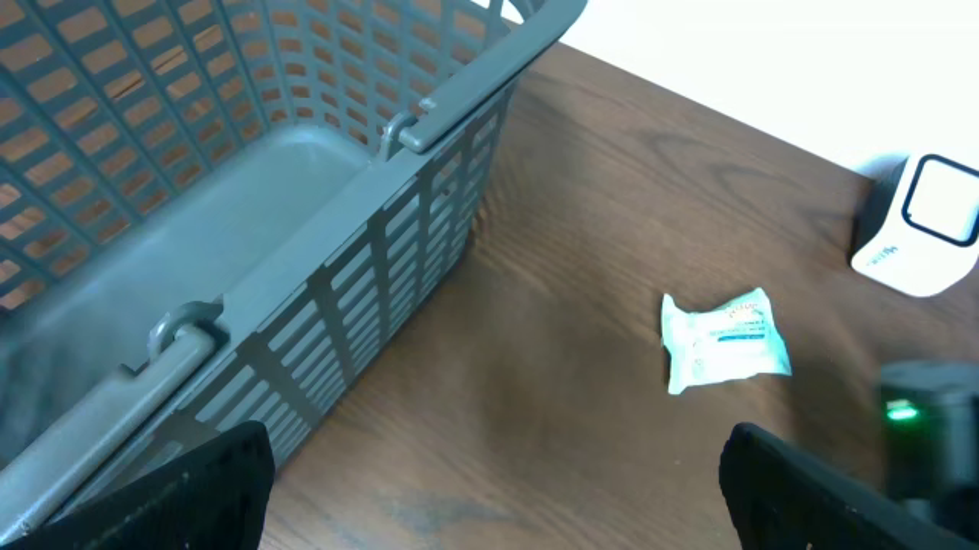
how far do the fingers have to go forward to get to the grey basket at (219, 272)
12.2 in
How far forward until the jaws are level with the packet at (725, 344)?
11.4 in
Exercise: find the lateral displacement from the fingertips to the packet at (725, 344).
8.0 in to the right
